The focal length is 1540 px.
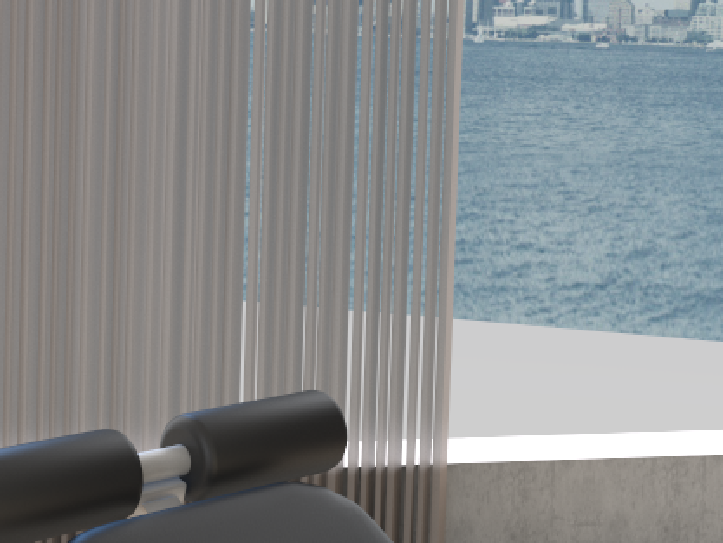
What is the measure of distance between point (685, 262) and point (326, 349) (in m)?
29.6

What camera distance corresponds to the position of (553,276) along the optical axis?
1283 inches

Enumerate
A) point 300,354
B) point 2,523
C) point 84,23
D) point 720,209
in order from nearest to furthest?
point 2,523
point 84,23
point 300,354
point 720,209

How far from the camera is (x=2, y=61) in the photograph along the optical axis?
8.89 feet

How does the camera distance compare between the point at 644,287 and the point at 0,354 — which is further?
the point at 644,287

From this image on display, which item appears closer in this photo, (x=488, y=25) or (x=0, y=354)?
(x=0, y=354)

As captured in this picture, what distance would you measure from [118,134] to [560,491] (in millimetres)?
1166

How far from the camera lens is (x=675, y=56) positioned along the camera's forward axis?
31268mm

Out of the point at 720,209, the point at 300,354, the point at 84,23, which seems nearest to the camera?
the point at 84,23

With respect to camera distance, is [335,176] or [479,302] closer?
[335,176]

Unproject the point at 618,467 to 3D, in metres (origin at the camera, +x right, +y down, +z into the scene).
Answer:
(0.52, 0.40, 3.21)

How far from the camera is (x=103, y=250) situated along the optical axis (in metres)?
2.80

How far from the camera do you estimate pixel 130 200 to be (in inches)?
110

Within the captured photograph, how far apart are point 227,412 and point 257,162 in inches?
55.6

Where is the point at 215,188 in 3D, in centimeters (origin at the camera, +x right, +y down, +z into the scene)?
(-27, -15, 283)

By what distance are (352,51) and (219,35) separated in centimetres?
26

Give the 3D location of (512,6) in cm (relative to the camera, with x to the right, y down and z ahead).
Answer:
(317, -557, 3202)

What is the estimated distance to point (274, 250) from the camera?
292cm

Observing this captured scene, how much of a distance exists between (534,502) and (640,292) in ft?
96.7

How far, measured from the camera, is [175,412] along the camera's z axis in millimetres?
2913

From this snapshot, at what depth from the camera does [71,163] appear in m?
2.76

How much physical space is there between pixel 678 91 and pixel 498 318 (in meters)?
6.11

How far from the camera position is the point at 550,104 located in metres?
32.1
